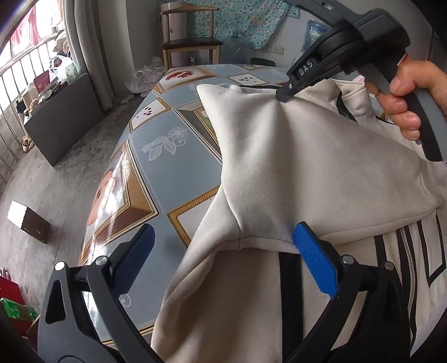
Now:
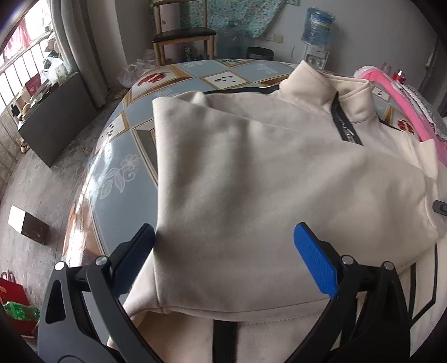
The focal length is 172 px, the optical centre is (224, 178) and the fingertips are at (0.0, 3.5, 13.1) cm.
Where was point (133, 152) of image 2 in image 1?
[179, 125]
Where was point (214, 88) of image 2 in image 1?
[242, 84]
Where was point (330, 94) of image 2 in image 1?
[335, 92]
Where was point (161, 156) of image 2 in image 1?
[219, 121]
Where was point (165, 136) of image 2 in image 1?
[220, 107]
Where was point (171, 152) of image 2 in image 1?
[229, 117]
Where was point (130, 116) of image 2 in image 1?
[168, 100]
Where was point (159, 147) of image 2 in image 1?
[216, 114]
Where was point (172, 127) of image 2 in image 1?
[225, 101]
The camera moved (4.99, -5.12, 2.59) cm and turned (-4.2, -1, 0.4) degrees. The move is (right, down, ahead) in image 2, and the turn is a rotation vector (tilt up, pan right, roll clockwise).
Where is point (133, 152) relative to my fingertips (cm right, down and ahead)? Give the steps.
Match in image 1: (179, 125)
Lens distortion: too large to triangulate
Depth ~ 17.2 cm
Right of the camera ~ -10.2 cm
Down from the camera ~ -2.9 cm
From the fingertips = (right, down, depth) - fingertips = (-10.2, -2.9, 17.2) - (0.0, 3.5, 13.1) = (-10.2, -6.4, 4.1) cm
Would closing now pinch that exact spot? no
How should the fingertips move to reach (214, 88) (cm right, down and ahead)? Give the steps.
Match in image 1: (242, 84)
Lens distortion: too large to triangulate
Depth ~ 24.6 cm
Right of the camera ~ -1.6 cm
Down from the camera ~ -14.2 cm
From the fingertips = (right, down, depth) - fingertips = (-1.6, -14.2, 24.6) - (0.0, 3.5, 13.1) = (-1.6, -17.7, 11.5) cm
Would closing now pinch that exact spot? no
